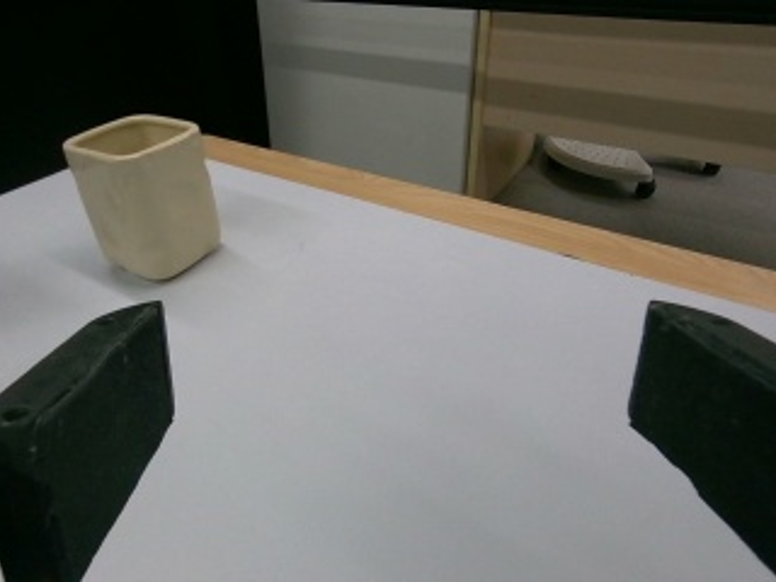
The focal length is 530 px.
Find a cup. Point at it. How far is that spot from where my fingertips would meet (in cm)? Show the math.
Where the fingertips would meet: pixel (394, 321), depth ≈ 11.2 cm
Cup: pixel (134, 158), depth ≈ 35.5 cm
Ahead = object depth − fingertip depth = 35.5 − 11.2 = 24.3 cm
Right of the fingertips ≈ -15.7 cm
Down from the fingertips ≈ -9.5 cm
Straight-line distance = √(ahead² + right² + down²) = √(24.3² + (-15.7)² + (-9.5)²) = 30.5 cm
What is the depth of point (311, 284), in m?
0.409
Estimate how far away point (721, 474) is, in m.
0.076
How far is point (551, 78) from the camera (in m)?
1.326
